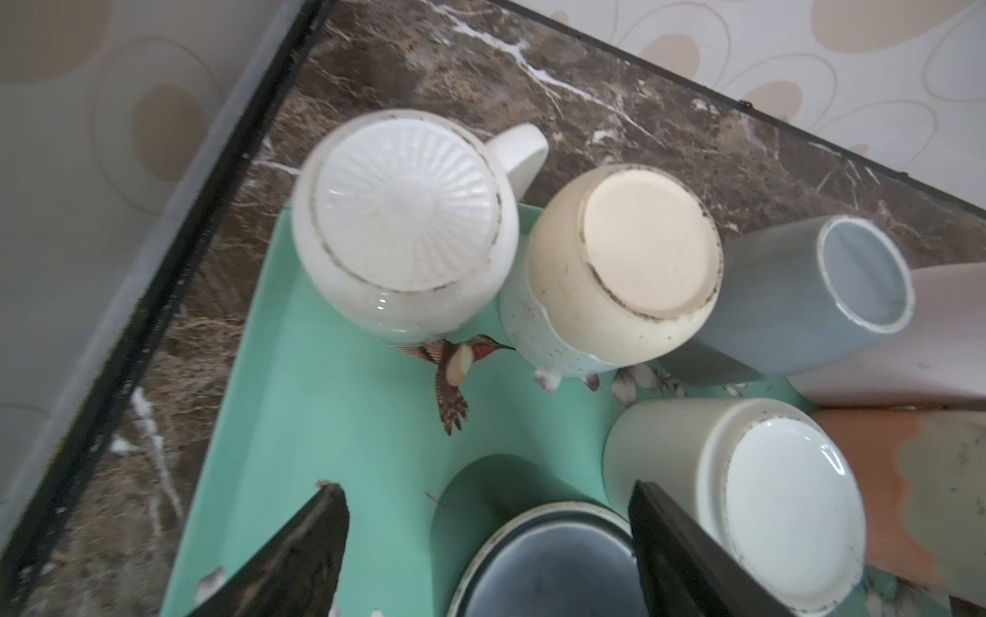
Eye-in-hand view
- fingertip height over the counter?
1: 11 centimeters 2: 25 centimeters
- 1
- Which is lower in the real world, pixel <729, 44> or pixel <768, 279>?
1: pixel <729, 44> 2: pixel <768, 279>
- 1
